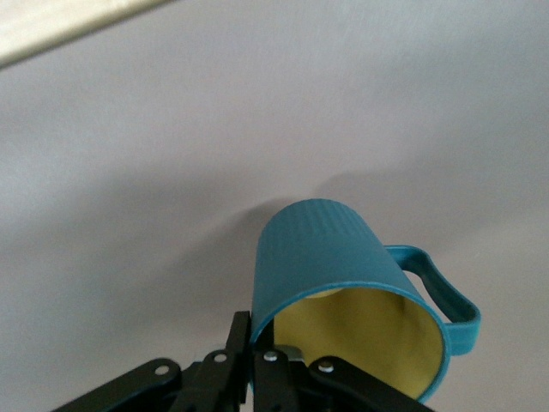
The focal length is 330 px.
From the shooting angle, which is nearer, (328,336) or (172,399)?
(172,399)

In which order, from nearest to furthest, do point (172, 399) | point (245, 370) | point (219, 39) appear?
point (172, 399), point (245, 370), point (219, 39)

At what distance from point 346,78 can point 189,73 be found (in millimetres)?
117

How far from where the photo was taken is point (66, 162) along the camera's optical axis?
0.850ft

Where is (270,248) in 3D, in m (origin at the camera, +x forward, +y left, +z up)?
(0.173, 0.003, -0.021)

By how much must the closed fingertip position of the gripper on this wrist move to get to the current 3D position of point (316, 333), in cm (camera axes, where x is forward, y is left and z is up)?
(3.6, -3.5, -1.6)

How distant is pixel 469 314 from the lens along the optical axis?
0.499ft

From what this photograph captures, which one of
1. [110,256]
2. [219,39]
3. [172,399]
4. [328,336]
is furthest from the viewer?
[110,256]

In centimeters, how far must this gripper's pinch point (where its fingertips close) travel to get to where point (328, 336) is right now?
5.7

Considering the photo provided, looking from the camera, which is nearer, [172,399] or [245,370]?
[172,399]

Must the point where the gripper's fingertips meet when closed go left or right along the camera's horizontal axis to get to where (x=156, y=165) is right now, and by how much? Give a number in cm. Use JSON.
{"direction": "left", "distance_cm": 8.4}

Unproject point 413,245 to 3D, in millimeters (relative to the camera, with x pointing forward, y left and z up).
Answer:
(289, -120, -33)

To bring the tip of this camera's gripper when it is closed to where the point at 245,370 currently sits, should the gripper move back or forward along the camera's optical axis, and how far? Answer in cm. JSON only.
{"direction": "back", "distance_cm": 3.4}

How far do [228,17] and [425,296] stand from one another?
249mm

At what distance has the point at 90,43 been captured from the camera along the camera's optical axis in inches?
9.10

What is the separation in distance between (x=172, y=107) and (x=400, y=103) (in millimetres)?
174

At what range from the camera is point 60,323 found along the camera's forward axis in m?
0.304

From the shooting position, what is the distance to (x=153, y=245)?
0.282 m

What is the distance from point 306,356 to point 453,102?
21.5 cm

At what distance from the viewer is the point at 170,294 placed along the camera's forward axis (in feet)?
0.970

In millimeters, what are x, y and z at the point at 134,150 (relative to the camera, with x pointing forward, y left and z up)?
(258, 111, 44)

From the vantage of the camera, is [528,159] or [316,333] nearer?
[316,333]

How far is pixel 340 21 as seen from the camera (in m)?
0.236

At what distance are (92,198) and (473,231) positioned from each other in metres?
0.324

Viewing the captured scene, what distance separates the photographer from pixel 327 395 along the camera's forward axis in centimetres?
10.2

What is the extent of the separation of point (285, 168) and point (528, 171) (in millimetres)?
203

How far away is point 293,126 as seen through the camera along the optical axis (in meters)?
0.257
